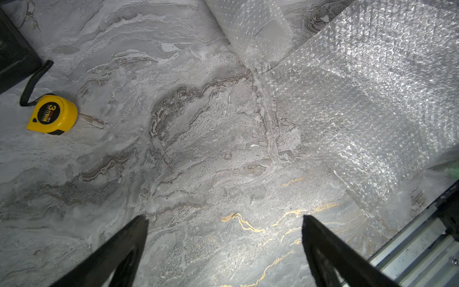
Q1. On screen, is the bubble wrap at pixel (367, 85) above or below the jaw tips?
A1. Above.

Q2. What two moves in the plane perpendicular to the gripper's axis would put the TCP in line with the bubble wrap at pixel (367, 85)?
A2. Right 28.1 cm, then up 3.0 cm.

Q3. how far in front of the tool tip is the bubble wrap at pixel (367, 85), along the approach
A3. 26.5 cm.

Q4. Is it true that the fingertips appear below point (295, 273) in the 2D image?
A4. No.

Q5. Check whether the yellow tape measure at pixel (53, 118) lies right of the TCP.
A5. No.

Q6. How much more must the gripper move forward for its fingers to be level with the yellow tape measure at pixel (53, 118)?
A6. 17.5 cm.

